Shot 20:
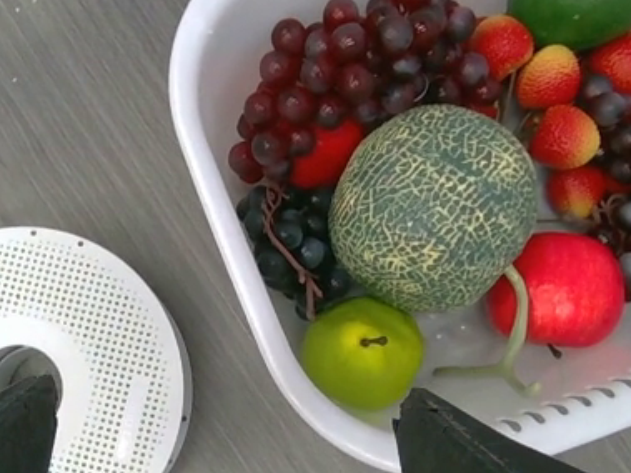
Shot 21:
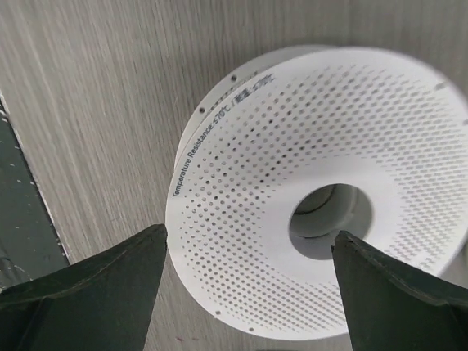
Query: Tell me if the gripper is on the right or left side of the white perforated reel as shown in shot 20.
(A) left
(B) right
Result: (B) right
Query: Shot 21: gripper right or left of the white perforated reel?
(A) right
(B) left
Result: (B) left
